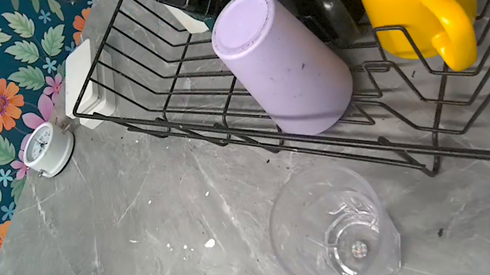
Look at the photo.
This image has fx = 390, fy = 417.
From what you can see on screen, is the lilac tumbler at (x=292, y=73) up or down from the small white alarm clock at (x=50, y=145)?
up

In image coordinates, is the lilac tumbler at (x=292, y=73) located right or left of the small white alarm clock at (x=50, y=145)?
right

versus the small white alarm clock at (x=50, y=145), is the lilac tumbler at (x=292, y=73) farther or closer in camera depth?
closer

